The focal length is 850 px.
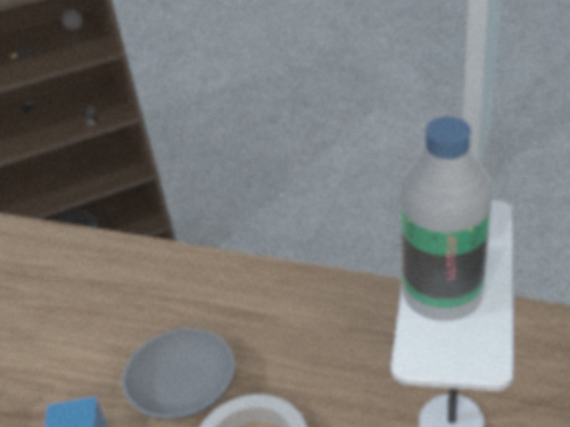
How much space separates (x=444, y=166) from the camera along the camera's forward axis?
1.798ft

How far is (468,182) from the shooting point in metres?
0.551

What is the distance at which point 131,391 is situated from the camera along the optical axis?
0.842 meters

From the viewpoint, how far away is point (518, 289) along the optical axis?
6.304ft

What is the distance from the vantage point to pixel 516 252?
2008 millimetres

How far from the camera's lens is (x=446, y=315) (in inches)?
24.43

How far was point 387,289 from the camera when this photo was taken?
3.036 ft

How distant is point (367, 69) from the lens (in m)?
2.670

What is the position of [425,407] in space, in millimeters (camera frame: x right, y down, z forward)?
(137, 186, 796)

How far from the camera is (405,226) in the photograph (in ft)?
1.929
